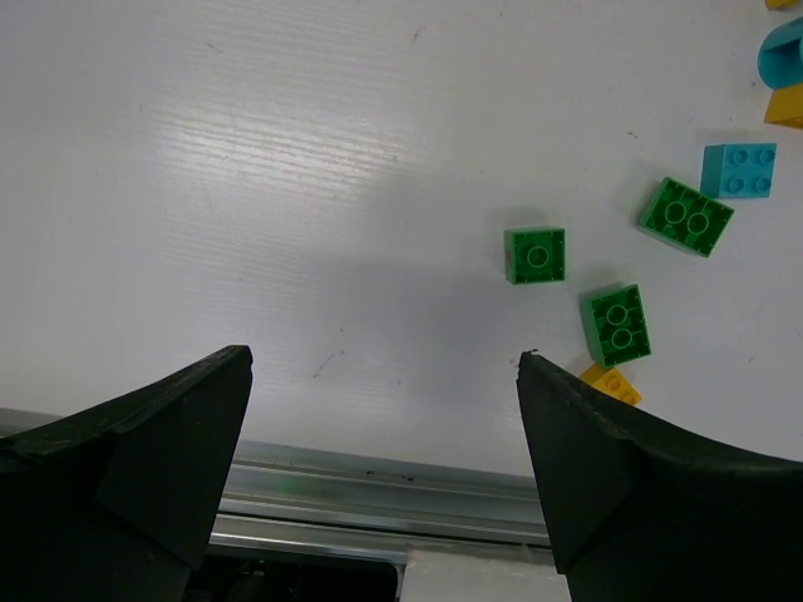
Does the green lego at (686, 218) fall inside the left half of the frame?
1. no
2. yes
1.

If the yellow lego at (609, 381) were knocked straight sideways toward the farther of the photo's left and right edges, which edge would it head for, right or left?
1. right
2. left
2.

